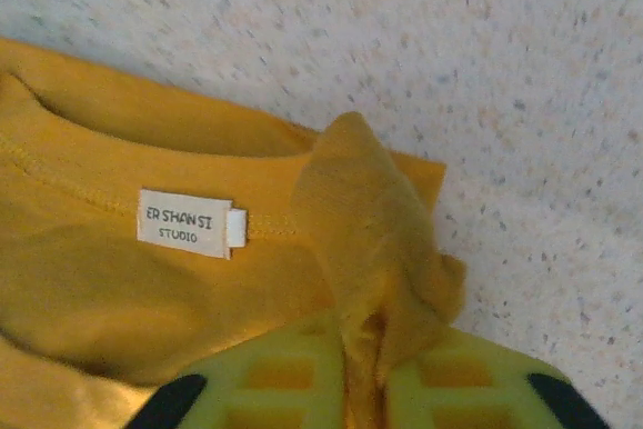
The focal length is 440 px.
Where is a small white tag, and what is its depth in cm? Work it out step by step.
Position in the image: (198, 225)
Edges: (188, 250), (195, 197)
Size in the image = sqrt((195 - 188)^2 + (250 - 197)^2) = 53 px
Physical size: about 1.8 cm
Depth = focal length * physical size / size in the image = 440 * 1.8 / 53 = 14.9 cm
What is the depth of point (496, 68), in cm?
16.0
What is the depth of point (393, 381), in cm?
6.2
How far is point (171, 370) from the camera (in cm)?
14.1
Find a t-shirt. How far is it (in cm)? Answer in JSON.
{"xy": [107, 312], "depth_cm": 14.3}
